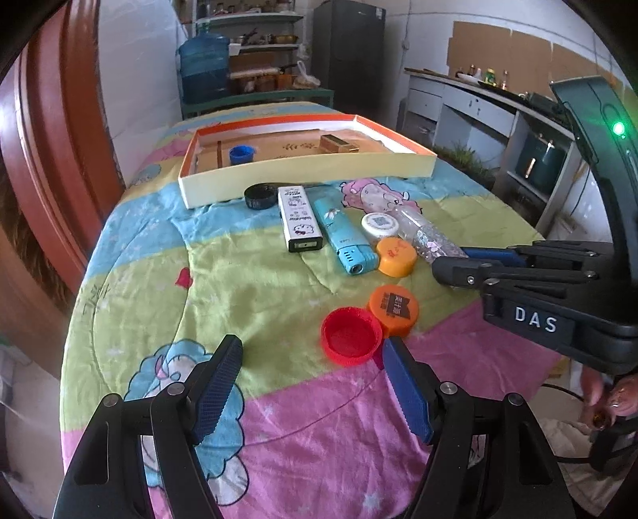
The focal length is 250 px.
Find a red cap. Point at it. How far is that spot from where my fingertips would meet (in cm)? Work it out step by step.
Where the fingertips would meet: pixel (313, 337), depth ≈ 13.1 cm
Red cap: pixel (351, 336), depth ≈ 12.2 cm
Ahead = object depth − fingertip depth = 12.2 − 13.1 = -0.9 cm
Right of the fingertips ≈ 1.9 cm
Down from the fingertips ≈ -0.3 cm
Distance = √(ahead² + right² + down²) = √((-0.9)² + 1.9² + (-0.3)²) = 2.1 cm
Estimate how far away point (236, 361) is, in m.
0.105
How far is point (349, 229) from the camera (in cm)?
17.2
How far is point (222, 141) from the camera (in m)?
0.350
